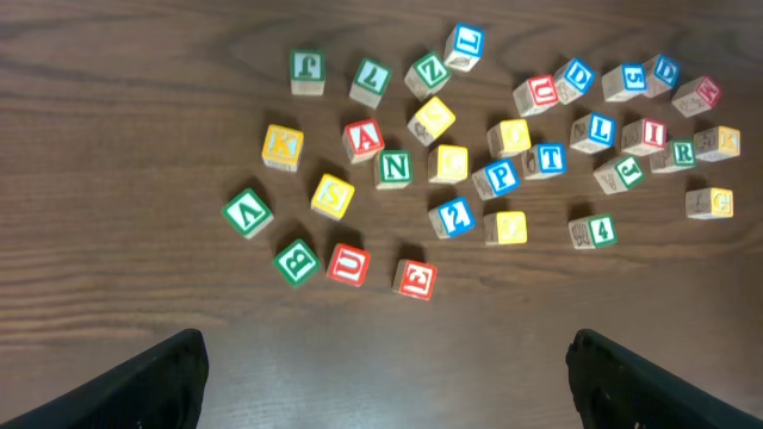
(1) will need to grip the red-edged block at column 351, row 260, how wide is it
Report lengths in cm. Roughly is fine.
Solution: 3cm
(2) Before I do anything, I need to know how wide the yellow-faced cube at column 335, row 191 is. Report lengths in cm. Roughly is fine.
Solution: 3cm
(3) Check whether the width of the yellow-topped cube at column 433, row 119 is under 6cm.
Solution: yes
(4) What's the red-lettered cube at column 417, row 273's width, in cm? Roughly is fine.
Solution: 4cm
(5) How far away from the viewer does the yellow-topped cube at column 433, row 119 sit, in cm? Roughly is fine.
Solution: 37cm
